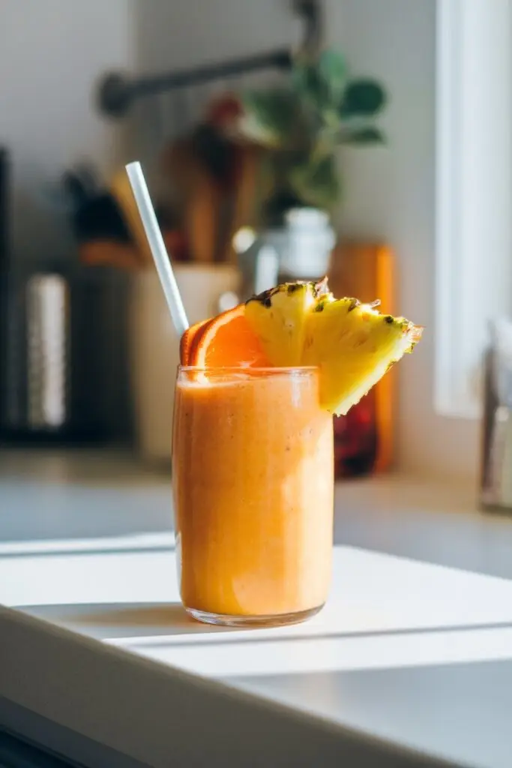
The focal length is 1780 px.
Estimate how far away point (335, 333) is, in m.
0.88
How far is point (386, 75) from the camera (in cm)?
151.2
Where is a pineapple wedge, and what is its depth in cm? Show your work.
Location: (329, 338)
Opposite edges: (247, 306), (392, 362)
Apparent size = √((392 - 247)² + (362 - 306)²) = 155 px
True size ≈ 7.7 cm
Distance = focal length × true size / apparent size = 1780 × 7.7 / 155 = 88.4 cm
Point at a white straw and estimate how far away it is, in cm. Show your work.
Location: (158, 247)
Opposite edges: (132, 163), (183, 333)
Apparent size = √((183 - 132)² + (333 - 163)²) = 177 px
True size ≈ 9.1 cm
Distance = focal length × true size / apparent size = 1780 × 9.1 / 177 = 91.5 cm
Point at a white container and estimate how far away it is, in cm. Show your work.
Location: (165, 347)
Opposite edges: (142, 456), (188, 265)
Apparent size = √((188 - 142)² + (456 - 265)²) = 196 px
True size ≈ 17.4 cm
Distance = focal length × true size / apparent size = 1780 × 17.4 / 196 = 158.0 cm
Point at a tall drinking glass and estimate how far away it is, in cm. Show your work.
Location: (253, 493)
Opposite edges: (247, 370), (256, 625)
Apparent size = √((256 - 247)² + (625 - 370)²) = 255 px
True size ≈ 12.7 cm
Distance = focal length × true size / apparent size = 1780 × 12.7 / 255 = 88.7 cm
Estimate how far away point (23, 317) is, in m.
1.72
